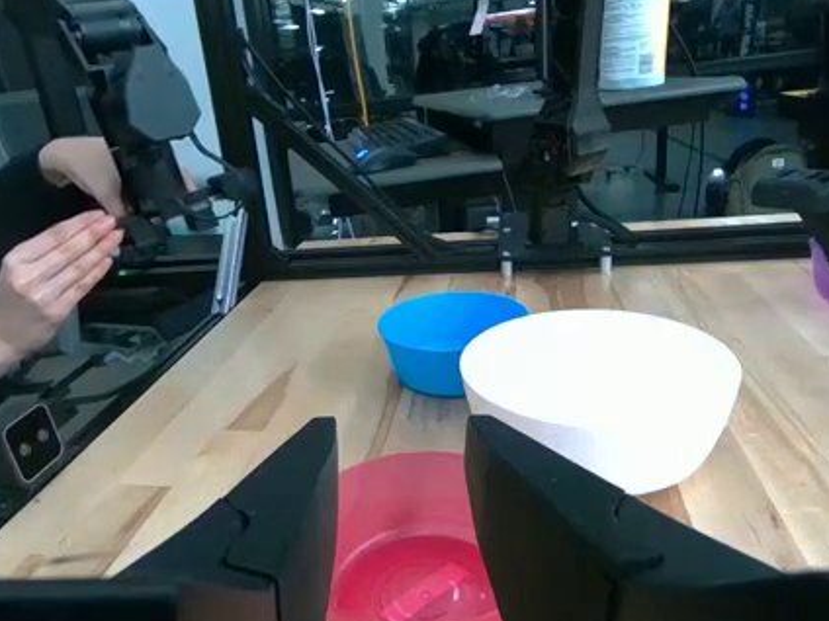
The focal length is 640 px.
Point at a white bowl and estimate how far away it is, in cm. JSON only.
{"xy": [609, 381], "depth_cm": 44.3}
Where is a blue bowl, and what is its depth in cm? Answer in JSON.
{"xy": [431, 327], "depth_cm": 54.8}
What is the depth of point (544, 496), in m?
0.074
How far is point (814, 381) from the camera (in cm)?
44.5
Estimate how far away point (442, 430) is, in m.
0.445
